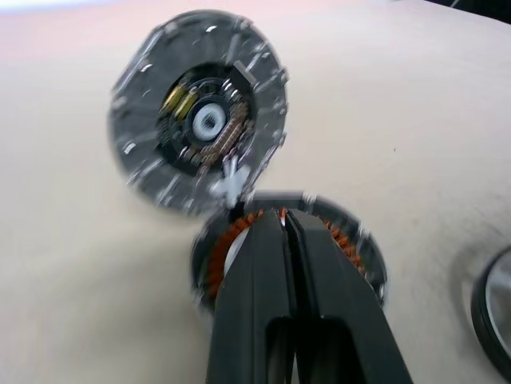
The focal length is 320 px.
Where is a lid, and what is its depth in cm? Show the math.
Pixel: (200, 108)
Edges: (145, 194), (255, 29)
Size in the image = √((255 - 145)² + (194 - 29)²) = 198 px
True size ≈ 9.0 cm
Distance from the camera = focal length × true size / size in the image = 320 × 9.0 / 198 = 14.5 cm
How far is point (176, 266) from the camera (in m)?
0.177
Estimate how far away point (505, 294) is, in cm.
17.0
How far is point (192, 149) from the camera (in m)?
0.152
